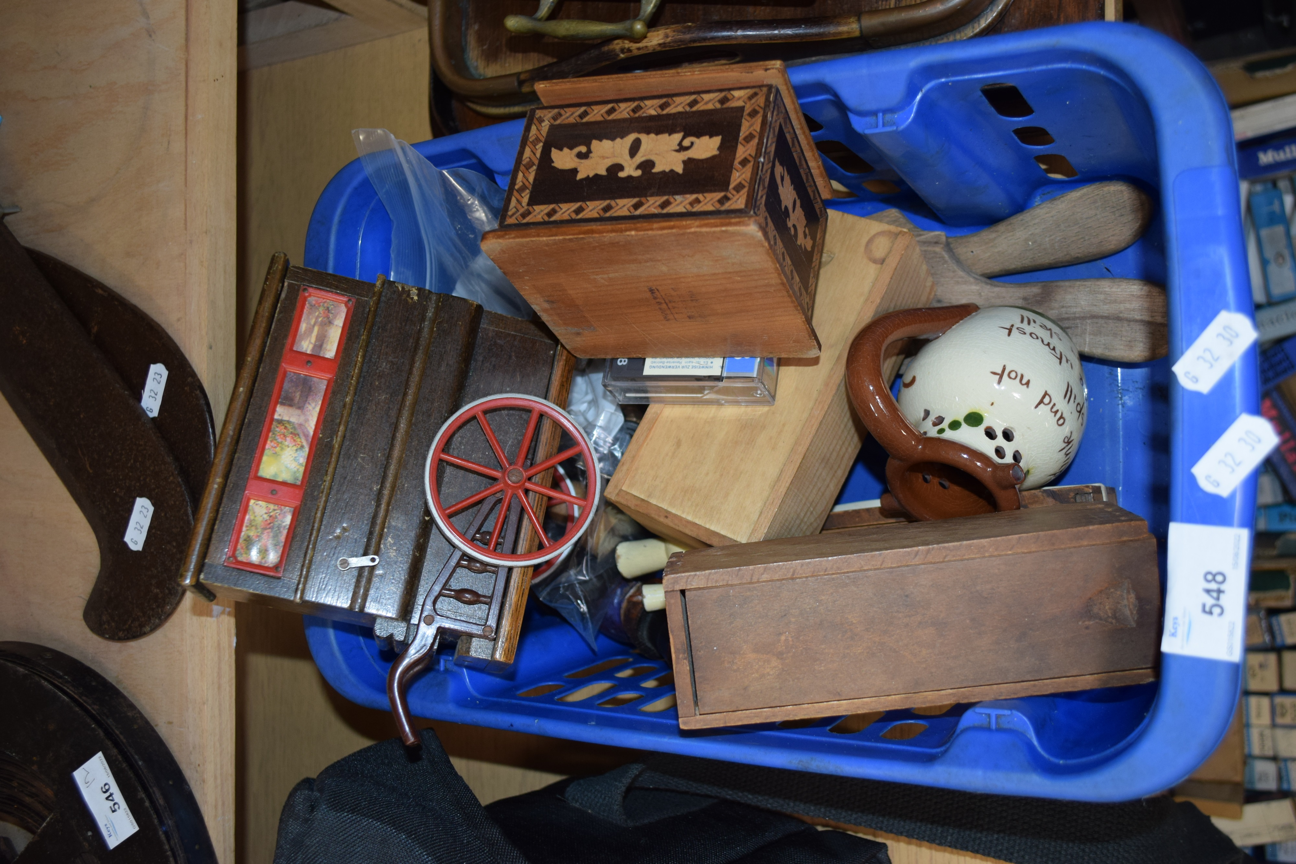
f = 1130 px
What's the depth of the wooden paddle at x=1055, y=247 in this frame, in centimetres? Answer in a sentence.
From the lens, the wooden paddle at x=1055, y=247 is about 67.3 centimetres away.
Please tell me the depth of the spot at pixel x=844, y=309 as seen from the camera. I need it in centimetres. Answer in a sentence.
The camera is separated from the spot at pixel x=844, y=309 by 65.3 centimetres.
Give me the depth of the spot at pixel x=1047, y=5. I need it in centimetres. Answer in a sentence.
The estimated depth of the spot at pixel x=1047, y=5 from the camera is 61.7 centimetres.
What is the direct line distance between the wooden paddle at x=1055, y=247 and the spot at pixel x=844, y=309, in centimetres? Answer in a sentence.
The estimated distance from the spot at pixel x=844, y=309 to the wooden paddle at x=1055, y=247 is 13.7 centimetres.
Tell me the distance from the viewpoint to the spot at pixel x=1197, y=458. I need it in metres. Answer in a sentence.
Measured from the camera, the spot at pixel x=1197, y=458 is 0.498 metres away.
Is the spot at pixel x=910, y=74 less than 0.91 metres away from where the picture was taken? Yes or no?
yes
